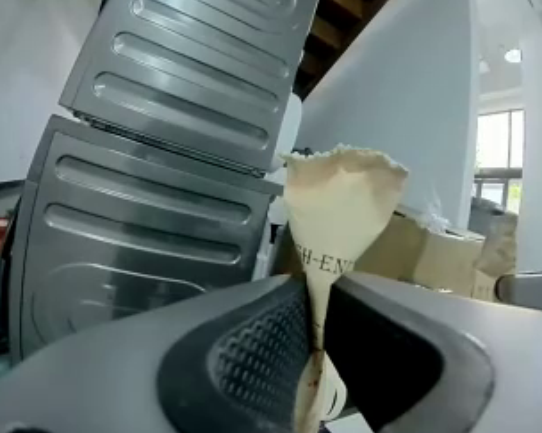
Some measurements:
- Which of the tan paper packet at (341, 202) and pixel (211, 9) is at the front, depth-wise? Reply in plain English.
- The tan paper packet at (341, 202) is in front.
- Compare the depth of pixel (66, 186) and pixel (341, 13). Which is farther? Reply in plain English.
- Pixel (341, 13), I'd say.
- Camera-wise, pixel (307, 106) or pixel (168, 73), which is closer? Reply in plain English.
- It looks like pixel (168, 73) is nearer.
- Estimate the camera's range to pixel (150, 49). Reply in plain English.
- 46.9 cm from the camera.
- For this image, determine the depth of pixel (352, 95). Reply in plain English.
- Around 166.2 cm.
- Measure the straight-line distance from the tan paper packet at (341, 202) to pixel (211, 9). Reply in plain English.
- Close to 62.4 cm.
